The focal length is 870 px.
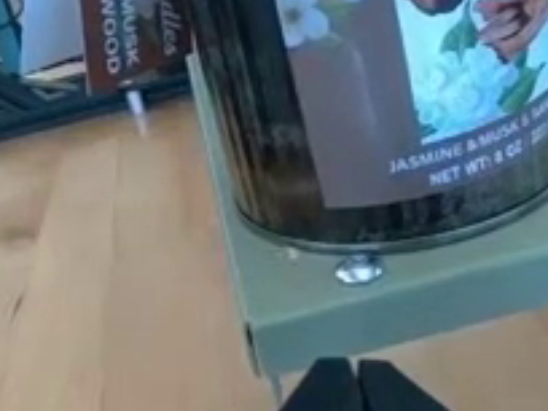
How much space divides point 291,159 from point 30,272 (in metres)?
0.370

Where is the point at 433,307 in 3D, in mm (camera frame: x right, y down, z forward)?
(29, 19, 158)

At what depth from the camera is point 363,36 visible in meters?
0.150

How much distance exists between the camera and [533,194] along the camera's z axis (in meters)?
0.170

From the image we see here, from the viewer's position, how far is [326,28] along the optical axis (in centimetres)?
15.0

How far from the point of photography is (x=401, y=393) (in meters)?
0.092

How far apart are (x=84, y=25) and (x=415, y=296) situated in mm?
83

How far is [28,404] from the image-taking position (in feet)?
1.275

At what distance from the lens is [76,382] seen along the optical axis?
39.5 centimetres

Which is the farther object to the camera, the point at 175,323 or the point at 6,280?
the point at 6,280

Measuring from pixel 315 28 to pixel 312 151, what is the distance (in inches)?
0.92

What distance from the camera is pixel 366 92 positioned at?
15.4 cm

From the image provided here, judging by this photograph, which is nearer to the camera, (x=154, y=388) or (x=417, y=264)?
(x=417, y=264)

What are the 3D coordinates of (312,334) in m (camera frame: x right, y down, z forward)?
(0.007, 0.023, 0.157)

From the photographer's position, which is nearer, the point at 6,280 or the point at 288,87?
the point at 288,87

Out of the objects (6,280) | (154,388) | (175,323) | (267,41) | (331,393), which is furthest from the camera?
(6,280)

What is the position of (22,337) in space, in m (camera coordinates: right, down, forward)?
(-0.128, 0.067, 0.440)

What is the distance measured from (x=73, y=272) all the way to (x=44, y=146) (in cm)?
23.2

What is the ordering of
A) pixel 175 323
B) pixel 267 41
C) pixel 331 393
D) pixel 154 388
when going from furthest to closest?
pixel 175 323 → pixel 154 388 → pixel 267 41 → pixel 331 393

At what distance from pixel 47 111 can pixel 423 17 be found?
0.623 metres

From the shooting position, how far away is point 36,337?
17.20 inches

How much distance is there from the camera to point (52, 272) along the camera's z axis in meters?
0.497

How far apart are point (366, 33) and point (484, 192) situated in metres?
0.038
